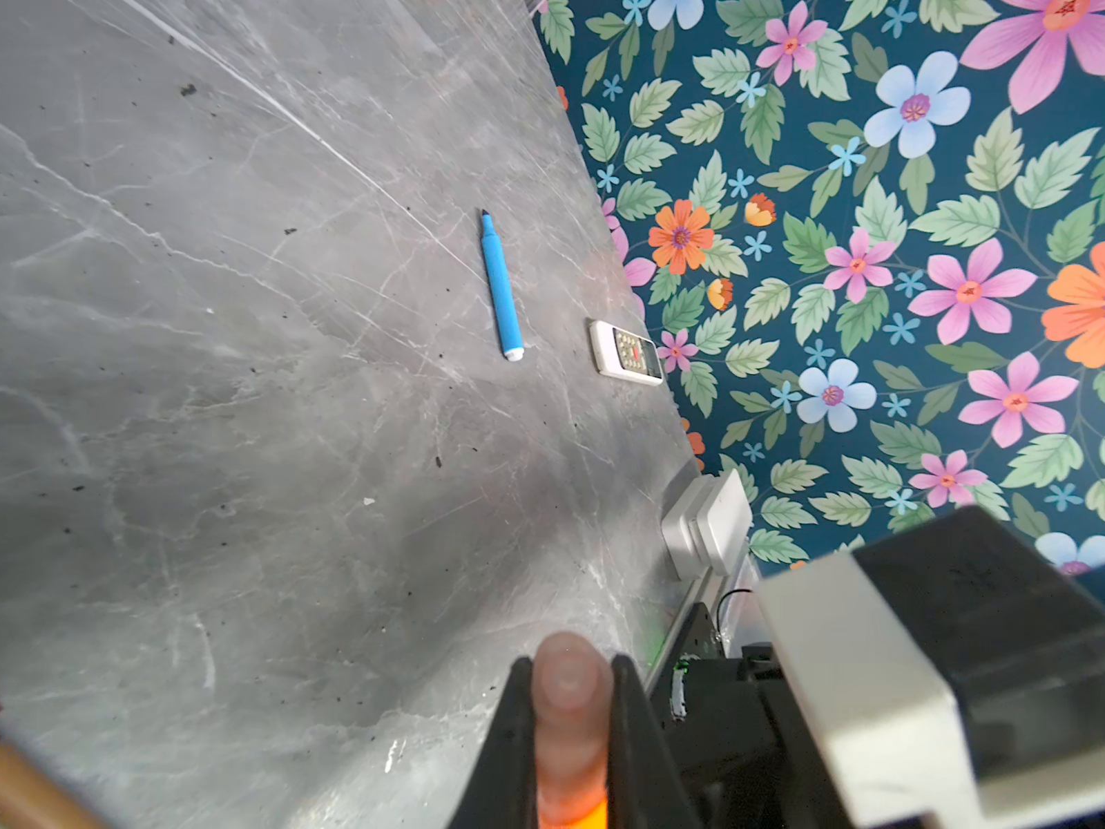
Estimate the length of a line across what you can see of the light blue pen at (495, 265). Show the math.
Physical size ≈ 12.2 cm
Opposite edges: (484, 211), (515, 360)
Size in the image = √((515 - 484)² + (360 - 211)²) = 152 px
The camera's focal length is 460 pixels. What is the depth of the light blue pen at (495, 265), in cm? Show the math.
Distance = focal length · physical size / size in the image = 460 · 12.2 / 152 = 36.9 cm
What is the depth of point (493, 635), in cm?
28.4
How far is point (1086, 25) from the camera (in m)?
0.414
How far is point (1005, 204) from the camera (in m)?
0.469
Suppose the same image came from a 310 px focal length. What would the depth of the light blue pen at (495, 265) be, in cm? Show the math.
Distance = focal length · physical size / size in the image = 310 · 12.2 / 152 = 24.9 cm
